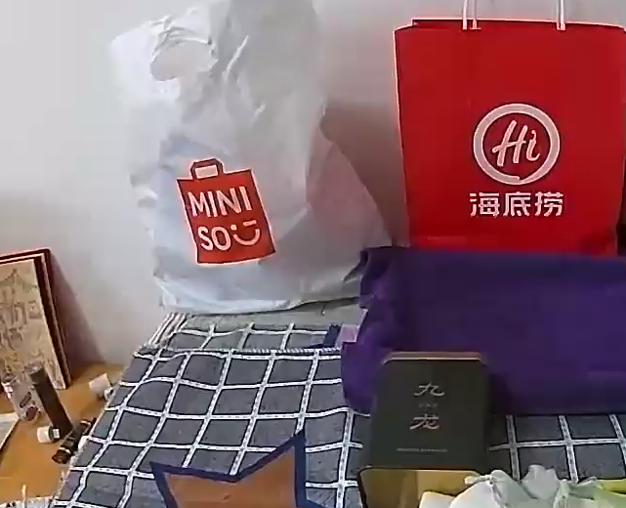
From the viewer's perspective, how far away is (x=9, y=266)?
865 mm

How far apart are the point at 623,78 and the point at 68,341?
88.7 cm

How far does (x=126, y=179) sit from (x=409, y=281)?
0.433 metres

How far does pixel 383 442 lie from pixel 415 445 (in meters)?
0.021

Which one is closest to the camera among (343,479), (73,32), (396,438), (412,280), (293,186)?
(396,438)

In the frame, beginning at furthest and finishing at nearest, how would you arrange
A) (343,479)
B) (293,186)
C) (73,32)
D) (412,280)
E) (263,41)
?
(73,32)
(412,280)
(293,186)
(263,41)
(343,479)

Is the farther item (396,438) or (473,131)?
(473,131)

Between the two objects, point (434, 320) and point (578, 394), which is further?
point (434, 320)

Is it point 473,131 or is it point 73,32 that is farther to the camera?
point 73,32

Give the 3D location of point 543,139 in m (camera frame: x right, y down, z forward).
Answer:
(0.220, -0.119, 0.557)

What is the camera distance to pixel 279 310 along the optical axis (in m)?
0.633

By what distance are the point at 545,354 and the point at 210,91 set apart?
1.245ft

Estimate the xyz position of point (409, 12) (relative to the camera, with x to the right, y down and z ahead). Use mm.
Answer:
(94, -279, 644)

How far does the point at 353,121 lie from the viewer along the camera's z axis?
714mm

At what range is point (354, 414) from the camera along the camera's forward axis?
0.475 metres

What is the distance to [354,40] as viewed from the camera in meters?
0.672

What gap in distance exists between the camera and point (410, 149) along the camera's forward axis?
60.0 centimetres

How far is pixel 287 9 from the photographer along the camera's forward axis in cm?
49.0

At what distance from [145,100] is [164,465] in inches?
12.78

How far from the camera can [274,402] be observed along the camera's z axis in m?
0.508

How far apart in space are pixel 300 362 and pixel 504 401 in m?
0.198

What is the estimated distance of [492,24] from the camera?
56.1 cm

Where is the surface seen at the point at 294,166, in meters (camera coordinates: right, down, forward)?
(-0.018, -0.078, 0.536)
